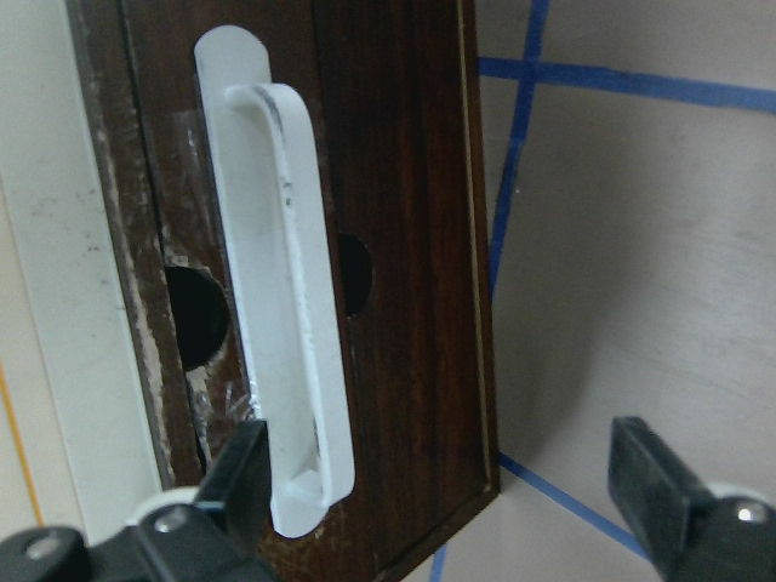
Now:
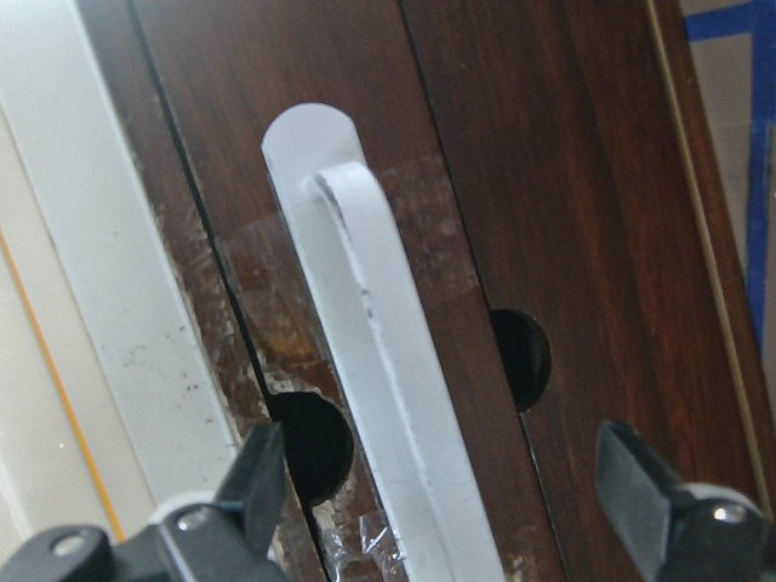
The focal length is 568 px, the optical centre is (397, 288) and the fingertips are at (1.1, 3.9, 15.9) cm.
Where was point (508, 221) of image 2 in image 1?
[359, 167]
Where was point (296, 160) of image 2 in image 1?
[223, 70]
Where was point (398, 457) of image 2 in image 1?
[269, 333]
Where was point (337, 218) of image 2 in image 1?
[274, 123]
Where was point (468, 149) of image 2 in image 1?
[339, 103]
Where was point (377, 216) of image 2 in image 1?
[304, 130]
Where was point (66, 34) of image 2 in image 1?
out of view
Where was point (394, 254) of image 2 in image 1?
[312, 161]
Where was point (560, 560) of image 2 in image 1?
[361, 435]
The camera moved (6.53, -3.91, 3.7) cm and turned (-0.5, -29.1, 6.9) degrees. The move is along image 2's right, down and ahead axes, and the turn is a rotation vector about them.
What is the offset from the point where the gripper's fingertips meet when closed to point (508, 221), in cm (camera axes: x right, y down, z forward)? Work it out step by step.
Match in image 1: (359, 167)
Lens distortion: small
With the camera's turn undone = (359, 167) rotated by (0.5, 29.1, -6.9) degrees = (647, 137)
Shift in x = 647 - 508 = 139 px
Pixels from centre = 647 - 397 = 250 px
Depth = (focal length · move right - pixels from centre · move ahead) / shift = (568 · 6.53 - 250 · 3.7) / 139 = (3709.04 - 925) / 139 = 2784.04 / 139 = 20.0 cm
Right of the camera = (x - centre x) · depth / focal length = (508 - 397) · 20.0 / 568 = 3.9 cm
Down from the camera = (y - centre y) · depth / focal length = (221 - 288) · 20.0 / 568 = -2.4 cm
From the fingertips = (right, down, depth) - fingertips = (3.9, -2.4, 20.0) - (1.1, 3.9, 15.9) = (2.8, -6.3, 4.1) cm
Would the fingertips close on that exact spot? no
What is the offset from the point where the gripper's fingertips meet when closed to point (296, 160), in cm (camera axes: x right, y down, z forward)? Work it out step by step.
Match in image 1: (223, 70)
Lens distortion: small
With the camera's turn undone = (223, 70) rotated by (0.5, 29.1, -6.9) degrees = (493, 76)
Shift in x = 493 - 296 = 197 px
Pixels from centre = 493 - 397 = 96 px
Depth = (focal length · move right - pixels from centre · move ahead) / shift = (568 · 6.53 - 96 · 3.7) / 197 = (3709.04 - 355.2) / 197 = 3353.84 / 197 = 17.0 cm
Right of the camera = (x - centre x) · depth / focal length = (296 - 397) · 17.0 / 568 = -3.0 cm
Down from the camera = (y - centre y) · depth / focal length = (160 - 288) · 17.0 / 568 = -3.8 cm
From the fingertips = (right, down, depth) - fingertips = (-3.0, -3.8, 17.0) - (1.1, 3.9, 15.9) = (-4.1, -7.7, 1.1) cm
Would the fingertips close on that exact spot? no
